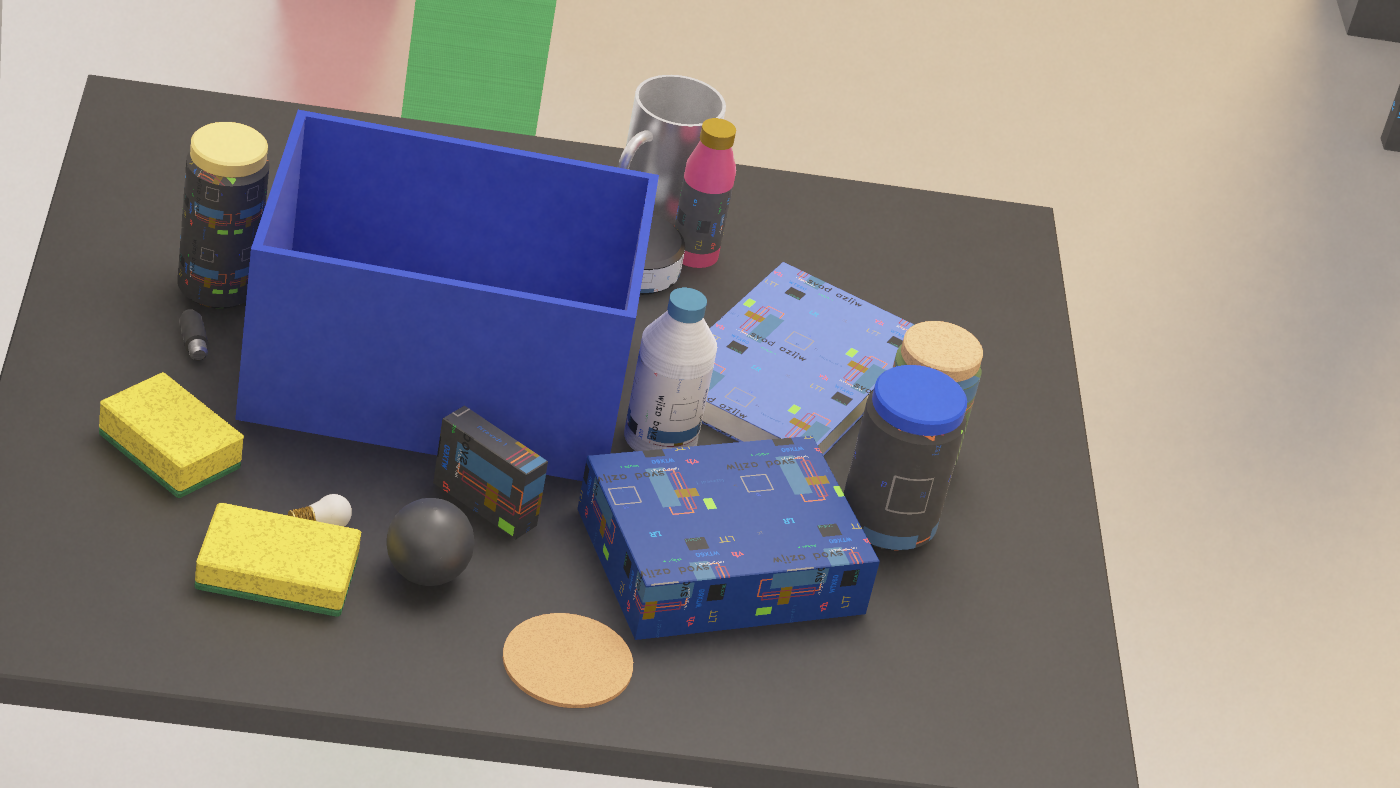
Q1. What's the straight distance from the bottle at (672,376) over to the bulb at (326,511)? Roughly is fine.
A1. About 0.3 meters.

Q2. What's the depth to the box at (726,536)? Roughly is fine.
A2. About 2.4 meters.

Q3. What's the distance from my viewpoint to the coaster at (567,660)? Roughly is fine.
A3. About 2.3 meters.

Q4. If I'm looking through this camera, how far away is the bulb at (326,511)? Roughly is fine.
A4. About 2.4 meters.

Q5. So how far away from us is the spot at pixel (524,306) in this picture? Roughly is fine.
A5. About 2.4 meters.

Q6. Estimate the distance between the camera and the spot at pixel (545,633). Roughly is fine.
A6. About 2.4 meters.

